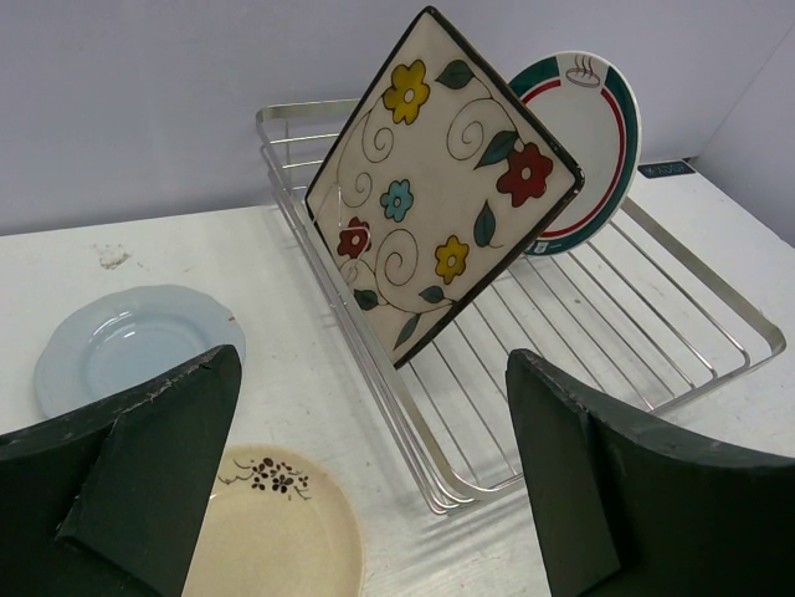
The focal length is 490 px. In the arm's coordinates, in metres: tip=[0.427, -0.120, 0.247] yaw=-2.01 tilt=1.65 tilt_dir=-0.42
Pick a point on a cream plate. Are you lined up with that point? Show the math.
Cream plate: pixel (280, 535)
Spot straight below the gripper: (321, 569)
Offset right in the image ≈ -0.029 m
Offset up in the image ≈ 0.020 m
Image right, in the arm's axes = (cos(yaw), sin(yaw)) = (cos(-2.01), sin(-2.01)) = (-0.425, -0.905)
Image up, in the arm's axes = (-sin(yaw), cos(yaw)) = (0.905, -0.425)
Move = offset right × image right + offset up × image up = -0.029 × (-0.425, -0.905) + 0.020 × (0.905, -0.425) = (0.030, 0.018) m
New position = tip + move = (0.427, -0.120) + (0.030, 0.018) = (0.457, -0.102) m
Length of the move = √(0.030² + 0.018²) = 0.035 m
Lined up (within 0.02 m)? 0.035 ≥ 0.02, so no
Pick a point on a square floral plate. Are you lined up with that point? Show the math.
Square floral plate: pixel (442, 177)
Spot straight below the gripper: (321, 569)
Offset right in the image ≈ 0.056 m
Offset up in the image ≈ 0.231 m
Image right, in the arm's axes = (cos(yaw), sin(yaw)) = (cos(-2.01), sin(-2.01)) = (-0.425, -0.905)
Image up, in the arm's axes = (-sin(yaw), cos(yaw)) = (0.905, -0.425)
Move = offset right × image right + offset up × image up = 0.056 × (-0.425, -0.905) + 0.231 × (0.905, -0.425) = (0.185, -0.149) m
New position = tip + move = (0.427, -0.120) + (0.185, -0.149) = (0.612, -0.269) m
Length of the move = √(0.185² + (-0.149)²) = 0.238 m
Lined up (within 0.02 m)? 0.238 ≥ 0.02, so no
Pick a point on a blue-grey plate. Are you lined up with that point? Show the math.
Blue-grey plate: pixel (126, 338)
Spot straight below the gripper: (321, 569)
Offset right in the image ≈ -0.177 m
Offset up in the image ≈ 0.159 m
Image right, in the arm's axes = (cos(yaw), sin(yaw)) = (cos(-2.01), sin(-2.01)) = (-0.425, -0.905)
Image up, in the arm's axes = (-sin(yaw), cos(yaw)) = (0.905, -0.425)
Move = offset right × image right + offset up × image up = -0.177 × (-0.425, -0.905) + 0.159 × (0.905, -0.425) = (0.219, 0.093) m
New position = tip + move = (0.427, -0.120) + (0.219, 0.093) = (0.646, -0.027) m
Length of the move = √(0.219² + 0.093²) = 0.238 m
Lined up (within 0.02 m)? 0.238 ≥ 0.02, so no
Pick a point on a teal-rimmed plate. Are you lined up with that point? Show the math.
Teal-rimmed plate: pixel (578, 93)
Spot straight below the gripper: (321, 569)
Offset right in the image ≈ 0.196 m
Offset up in the image ≈ 0.383 m
Image right, in the arm's axes = (cos(yaw), sin(yaw)) = (cos(-2.01), sin(-2.01)) = (-0.425, -0.905)
Image up, in the arm's axes = (-sin(yaw), cos(yaw)) = (0.905, -0.425)
Move = offset right × image right + offset up × image up = 0.196 × (-0.425, -0.905) + 0.383 × (0.905, -0.425) = (0.263, -0.340) m
New position = tip + move = (0.427, -0.120) + (0.263, -0.340) = (0.690, -0.460) m
Length of the move = √(0.263² + (-0.340)²) = 0.430 m
Lined up (within 0.02 m)? 0.430 ≥ 0.02, so no
